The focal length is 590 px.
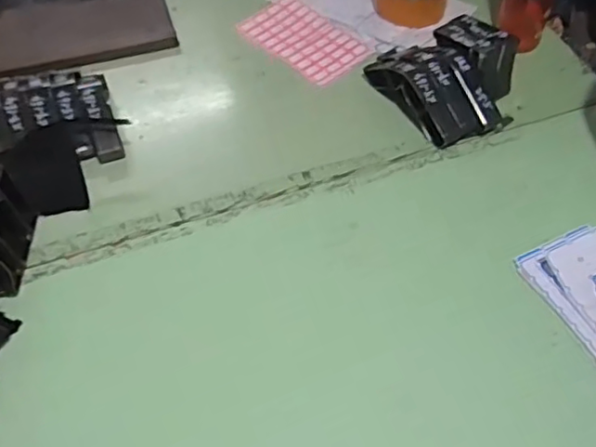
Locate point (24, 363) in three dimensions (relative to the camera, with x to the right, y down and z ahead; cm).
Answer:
(-29.4, 15.6, 66.4)

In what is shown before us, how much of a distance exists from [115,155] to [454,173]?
0.460m

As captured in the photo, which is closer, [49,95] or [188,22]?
[49,95]

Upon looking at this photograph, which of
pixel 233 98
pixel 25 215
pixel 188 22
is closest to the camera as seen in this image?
pixel 25 215

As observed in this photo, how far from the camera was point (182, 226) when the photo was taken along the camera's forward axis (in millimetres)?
766

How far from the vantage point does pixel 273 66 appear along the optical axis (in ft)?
3.086

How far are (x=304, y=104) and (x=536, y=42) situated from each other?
39.0cm

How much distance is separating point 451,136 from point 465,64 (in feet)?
0.339

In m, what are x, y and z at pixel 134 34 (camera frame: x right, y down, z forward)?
(-0.253, -0.294, 0.993)

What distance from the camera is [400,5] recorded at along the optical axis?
100.5 cm

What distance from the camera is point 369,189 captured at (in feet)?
2.571

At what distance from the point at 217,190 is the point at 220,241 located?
10.1 cm

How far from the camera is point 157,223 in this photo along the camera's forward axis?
77.4 cm

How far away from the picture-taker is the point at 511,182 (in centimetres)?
78.5

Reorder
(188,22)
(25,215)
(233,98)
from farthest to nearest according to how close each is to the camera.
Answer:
(188,22)
(233,98)
(25,215)

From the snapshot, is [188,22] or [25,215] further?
[188,22]

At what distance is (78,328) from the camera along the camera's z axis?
0.689 m

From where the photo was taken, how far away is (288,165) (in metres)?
0.847

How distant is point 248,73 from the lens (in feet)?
3.077

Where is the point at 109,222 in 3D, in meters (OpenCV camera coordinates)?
(-0.237, 0.003, 0.783)

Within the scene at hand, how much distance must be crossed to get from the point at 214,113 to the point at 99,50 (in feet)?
0.750

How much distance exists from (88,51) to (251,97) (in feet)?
0.905
